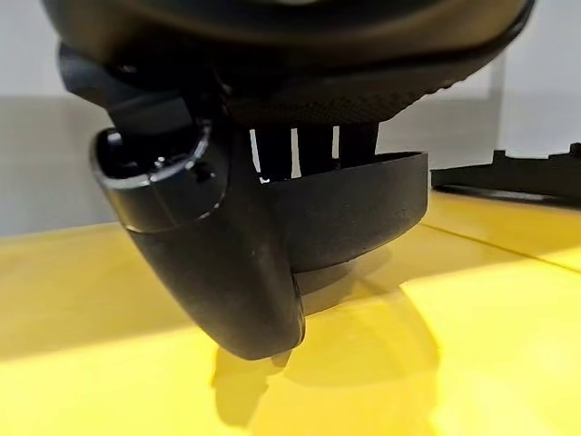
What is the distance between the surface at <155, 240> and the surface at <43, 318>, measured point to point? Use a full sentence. The actual distance between the surface at <155, 240> and the surface at <43, 318> is close to 5.4 inches.
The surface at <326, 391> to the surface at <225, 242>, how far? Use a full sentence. The direct distance between the surface at <326, 391> and the surface at <225, 242> works out to 2.2 inches.
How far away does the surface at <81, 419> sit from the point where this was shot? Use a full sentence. The surface at <81, 419> lies at roughly 3.2 inches from the camera.
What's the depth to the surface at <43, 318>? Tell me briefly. The camera depth at the surface at <43, 318> is 5.5 inches.
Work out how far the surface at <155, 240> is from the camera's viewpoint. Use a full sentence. As far as I can tell, the surface at <155, 240> is 2.2 inches from the camera.
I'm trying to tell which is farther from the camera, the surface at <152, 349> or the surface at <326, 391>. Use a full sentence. Between the surface at <152, 349> and the surface at <326, 391>, the greater distance from the camera belongs to the surface at <152, 349>.
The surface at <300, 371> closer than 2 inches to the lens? no
